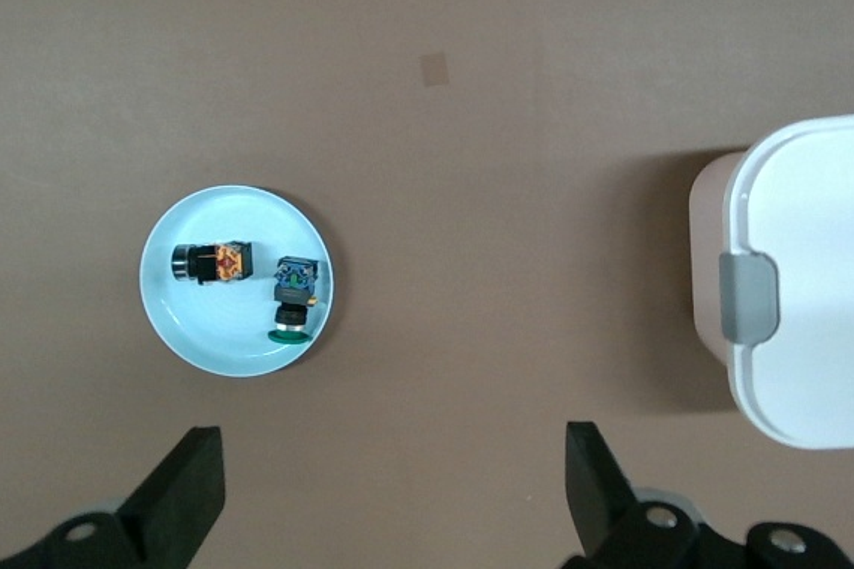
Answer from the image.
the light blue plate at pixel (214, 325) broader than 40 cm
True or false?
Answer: false
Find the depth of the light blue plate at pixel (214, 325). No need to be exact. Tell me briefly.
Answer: Close to 57 cm.
